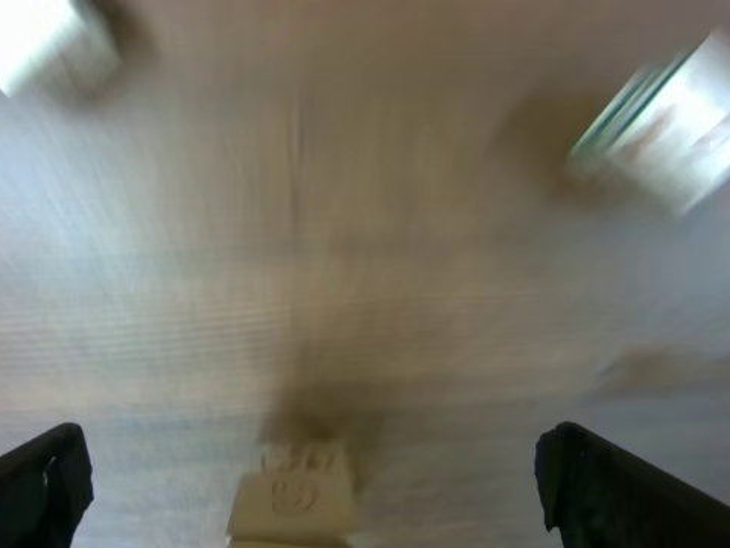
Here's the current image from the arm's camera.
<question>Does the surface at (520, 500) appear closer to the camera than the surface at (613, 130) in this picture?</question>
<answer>No</answer>
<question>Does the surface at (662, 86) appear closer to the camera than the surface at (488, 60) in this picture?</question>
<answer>Yes</answer>
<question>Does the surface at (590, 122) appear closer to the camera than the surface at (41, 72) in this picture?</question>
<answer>No</answer>
